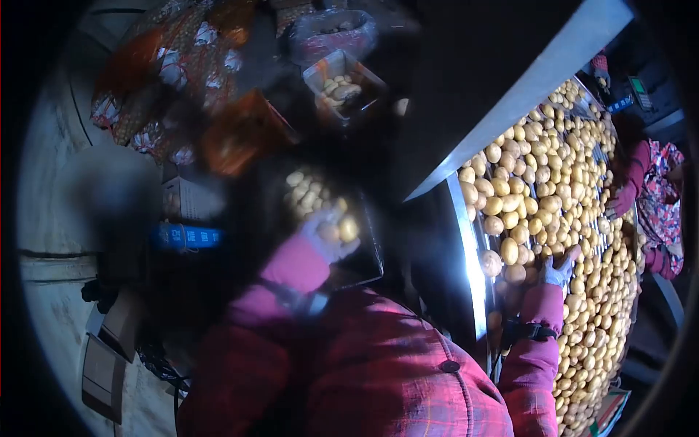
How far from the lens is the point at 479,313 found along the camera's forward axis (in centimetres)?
35.4

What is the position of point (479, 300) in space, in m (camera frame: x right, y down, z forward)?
(0.229, 0.156, 0.355)

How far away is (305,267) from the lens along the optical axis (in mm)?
363

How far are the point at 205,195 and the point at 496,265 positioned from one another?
4.878 feet

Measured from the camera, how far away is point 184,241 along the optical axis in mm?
491

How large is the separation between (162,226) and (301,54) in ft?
4.216

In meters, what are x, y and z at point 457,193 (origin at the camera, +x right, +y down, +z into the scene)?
(0.183, -0.043, 0.384)

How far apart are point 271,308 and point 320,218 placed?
0.621 ft

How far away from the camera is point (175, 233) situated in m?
0.459

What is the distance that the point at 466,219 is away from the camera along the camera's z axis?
378 mm

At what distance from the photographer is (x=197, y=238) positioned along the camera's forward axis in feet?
1.831

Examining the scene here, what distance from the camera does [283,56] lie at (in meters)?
1.292

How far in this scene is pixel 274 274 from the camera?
13.01 inches

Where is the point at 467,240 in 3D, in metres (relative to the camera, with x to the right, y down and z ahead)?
(0.199, 0.042, 0.373)

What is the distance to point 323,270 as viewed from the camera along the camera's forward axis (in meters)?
0.386
